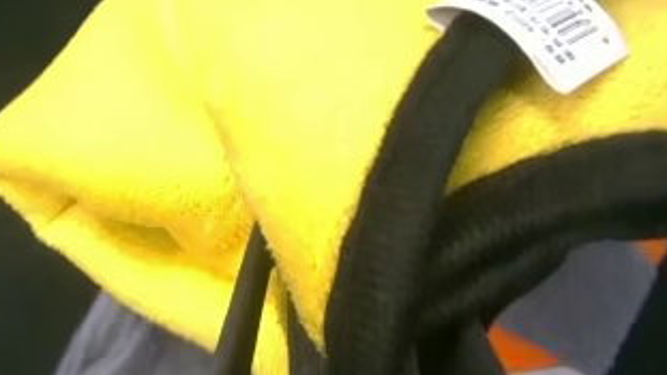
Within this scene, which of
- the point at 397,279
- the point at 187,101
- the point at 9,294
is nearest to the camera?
the point at 397,279

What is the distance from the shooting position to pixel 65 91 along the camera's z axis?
14.6cm

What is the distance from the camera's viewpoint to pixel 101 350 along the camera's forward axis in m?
0.222

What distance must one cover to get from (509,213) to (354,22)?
3.7 cm

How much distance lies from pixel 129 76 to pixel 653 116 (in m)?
0.095

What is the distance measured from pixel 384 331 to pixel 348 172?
0.022m

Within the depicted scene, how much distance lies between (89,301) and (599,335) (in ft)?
0.638

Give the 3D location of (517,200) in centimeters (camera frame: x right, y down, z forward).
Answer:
(2.4, 0.2, 9.2)

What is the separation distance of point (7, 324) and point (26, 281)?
19mm

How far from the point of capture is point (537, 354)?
0.800 ft

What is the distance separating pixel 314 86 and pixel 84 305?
204 millimetres

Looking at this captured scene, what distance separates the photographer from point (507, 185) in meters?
0.093

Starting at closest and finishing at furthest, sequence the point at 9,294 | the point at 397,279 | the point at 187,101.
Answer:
the point at 397,279
the point at 187,101
the point at 9,294

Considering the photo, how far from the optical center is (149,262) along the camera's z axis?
14.8cm

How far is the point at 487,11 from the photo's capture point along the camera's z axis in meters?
0.095

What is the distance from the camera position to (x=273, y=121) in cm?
10.4

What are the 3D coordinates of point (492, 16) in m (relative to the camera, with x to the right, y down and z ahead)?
(0.021, -0.022, 0.095)

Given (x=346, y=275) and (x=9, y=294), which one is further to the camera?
(x=9, y=294)

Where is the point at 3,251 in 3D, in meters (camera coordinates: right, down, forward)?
(-0.135, 0.026, 0.273)

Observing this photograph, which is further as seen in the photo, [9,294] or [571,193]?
[9,294]

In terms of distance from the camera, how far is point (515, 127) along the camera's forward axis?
9.6 centimetres

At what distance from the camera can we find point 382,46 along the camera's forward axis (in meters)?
0.102
